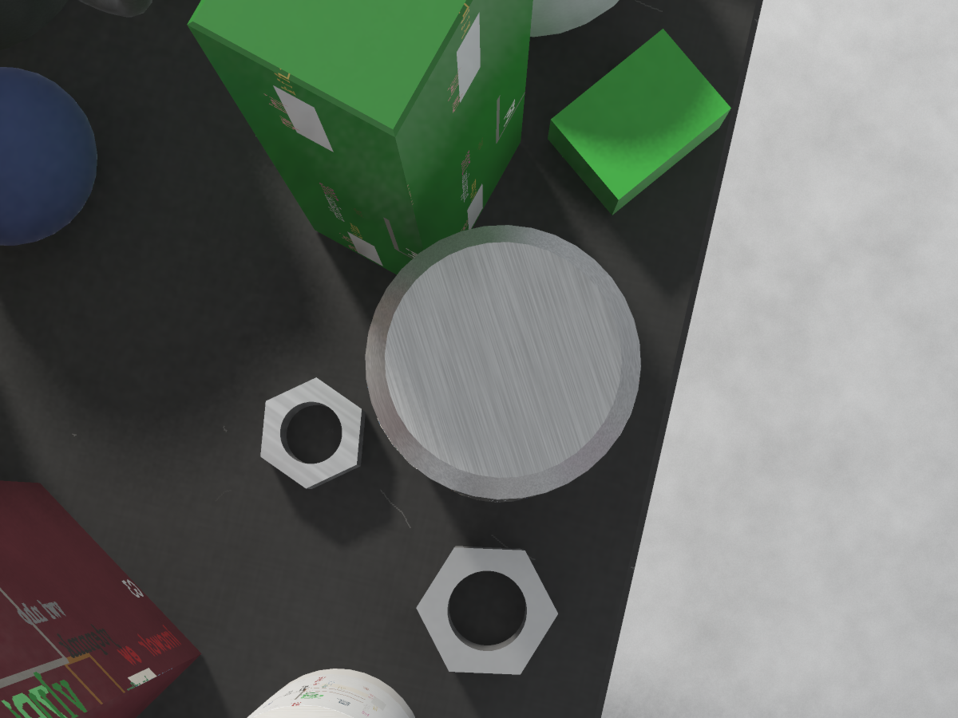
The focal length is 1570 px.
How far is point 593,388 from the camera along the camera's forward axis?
0.298 m

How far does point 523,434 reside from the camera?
297mm

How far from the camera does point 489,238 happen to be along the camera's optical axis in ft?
0.990

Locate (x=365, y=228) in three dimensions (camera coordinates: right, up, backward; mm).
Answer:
(-27, 31, -376)

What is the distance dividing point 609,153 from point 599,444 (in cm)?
13.8

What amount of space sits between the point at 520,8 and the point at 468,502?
164 mm

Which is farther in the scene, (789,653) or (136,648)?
(789,653)

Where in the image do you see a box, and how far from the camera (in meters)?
[378, 108], 0.249 meters

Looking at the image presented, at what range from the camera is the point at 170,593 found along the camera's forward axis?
16.83 inches

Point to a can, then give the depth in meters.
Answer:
(503,362), 0.298 meters

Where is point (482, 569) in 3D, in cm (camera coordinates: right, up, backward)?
(0.1, -5.5, -41.1)

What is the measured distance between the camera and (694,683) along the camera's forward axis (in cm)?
103.6

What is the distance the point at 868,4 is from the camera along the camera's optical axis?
1079 millimetres

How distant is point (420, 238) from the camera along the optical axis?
343 mm

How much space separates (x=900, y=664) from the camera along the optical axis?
1036 mm

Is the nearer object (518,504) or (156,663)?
(156,663)

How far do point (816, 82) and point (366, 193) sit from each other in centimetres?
80.8

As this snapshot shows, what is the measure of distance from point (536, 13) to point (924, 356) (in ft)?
2.366

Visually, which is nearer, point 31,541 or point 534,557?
point 31,541
